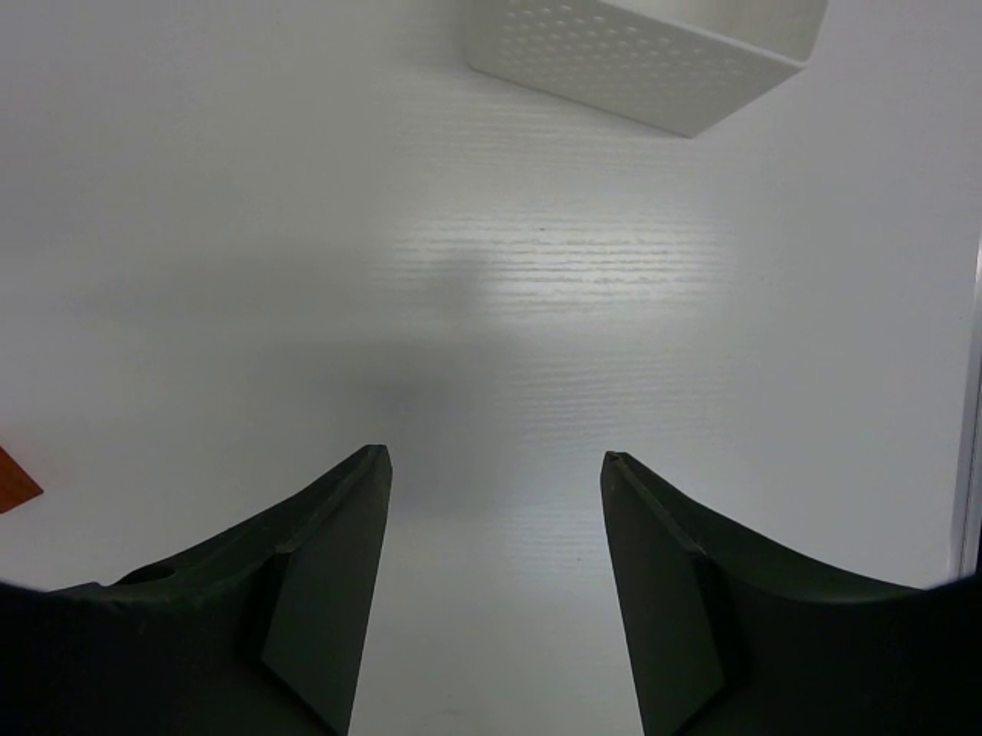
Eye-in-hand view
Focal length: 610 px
**Question:** If I poke the white perforated tray at pixel <672, 65> on its left side, will it slide toward the centre of the photo?
**Answer:** no

**Question:** Suppose the brown block at pixel <19, 486> gets bumped rightward in the photo. Does that move it toward the centre?
**Answer:** yes

